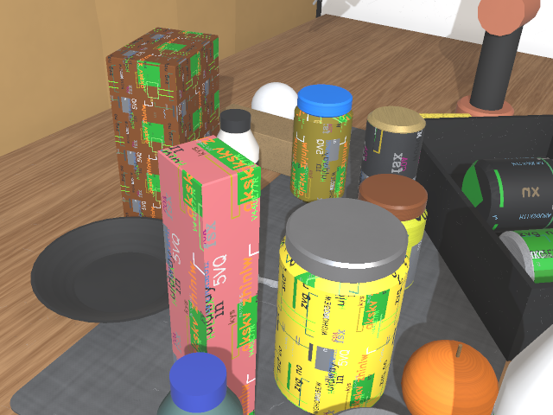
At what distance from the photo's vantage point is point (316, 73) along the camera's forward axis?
3.377ft

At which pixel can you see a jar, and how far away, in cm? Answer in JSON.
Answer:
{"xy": [320, 142], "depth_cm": 62.1}

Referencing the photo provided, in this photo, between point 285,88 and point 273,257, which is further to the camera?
point 285,88

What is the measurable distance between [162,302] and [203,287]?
196 millimetres

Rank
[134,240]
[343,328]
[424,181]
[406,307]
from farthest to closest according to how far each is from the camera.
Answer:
[424,181]
[134,240]
[406,307]
[343,328]

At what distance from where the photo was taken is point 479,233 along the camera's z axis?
0.515 m

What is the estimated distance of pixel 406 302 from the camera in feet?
1.763

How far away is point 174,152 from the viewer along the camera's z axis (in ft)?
1.045

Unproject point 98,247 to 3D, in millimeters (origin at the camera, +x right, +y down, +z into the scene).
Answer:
(-168, 38, 573)

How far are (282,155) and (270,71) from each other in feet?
1.182

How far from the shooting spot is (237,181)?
0.304 m

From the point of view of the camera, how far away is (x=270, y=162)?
72.5 cm

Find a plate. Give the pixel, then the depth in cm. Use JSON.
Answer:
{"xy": [104, 271], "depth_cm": 55.1}

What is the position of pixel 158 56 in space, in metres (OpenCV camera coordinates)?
(-0.106, -0.136, 0.543)

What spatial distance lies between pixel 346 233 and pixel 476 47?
93.8 centimetres

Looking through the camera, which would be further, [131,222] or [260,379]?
[131,222]

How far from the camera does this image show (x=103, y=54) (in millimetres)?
876

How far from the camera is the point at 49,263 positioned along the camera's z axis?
536mm

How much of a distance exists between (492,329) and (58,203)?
17.96 inches
